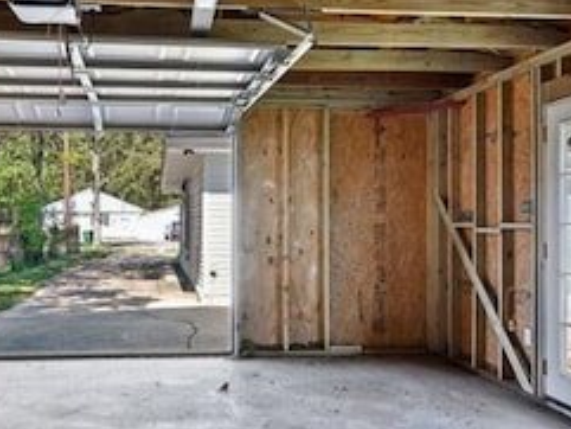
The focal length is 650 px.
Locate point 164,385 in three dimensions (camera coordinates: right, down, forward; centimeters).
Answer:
(-99, 135, 508)

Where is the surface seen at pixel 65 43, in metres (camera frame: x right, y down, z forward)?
(-1.31, -1.01, 3.70)

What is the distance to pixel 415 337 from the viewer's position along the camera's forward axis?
22.3 feet

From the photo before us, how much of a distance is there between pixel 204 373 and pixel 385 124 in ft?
9.99

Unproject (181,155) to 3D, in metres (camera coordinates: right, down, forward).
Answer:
(-1.85, -1.02, 11.05)

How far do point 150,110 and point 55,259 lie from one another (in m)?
13.2

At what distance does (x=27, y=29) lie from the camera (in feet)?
12.1

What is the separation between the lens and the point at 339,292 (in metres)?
6.65

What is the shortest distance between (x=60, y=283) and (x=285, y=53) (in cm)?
990

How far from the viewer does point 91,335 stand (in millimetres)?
7238

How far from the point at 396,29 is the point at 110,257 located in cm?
1633

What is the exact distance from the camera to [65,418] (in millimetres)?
4124

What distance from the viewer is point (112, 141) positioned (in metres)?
27.7

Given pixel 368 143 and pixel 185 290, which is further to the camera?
pixel 185 290

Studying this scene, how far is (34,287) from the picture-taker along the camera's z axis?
38.3 ft

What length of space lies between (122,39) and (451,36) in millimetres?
2335

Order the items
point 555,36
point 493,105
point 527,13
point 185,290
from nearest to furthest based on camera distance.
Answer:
1. point 527,13
2. point 555,36
3. point 493,105
4. point 185,290

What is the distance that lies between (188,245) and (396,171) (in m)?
8.06

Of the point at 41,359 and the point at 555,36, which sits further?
the point at 41,359

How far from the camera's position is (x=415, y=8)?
3978 mm

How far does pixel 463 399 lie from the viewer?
5.04 m

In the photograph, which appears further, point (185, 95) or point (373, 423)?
point (185, 95)

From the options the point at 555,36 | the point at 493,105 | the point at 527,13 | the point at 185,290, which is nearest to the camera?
the point at 527,13
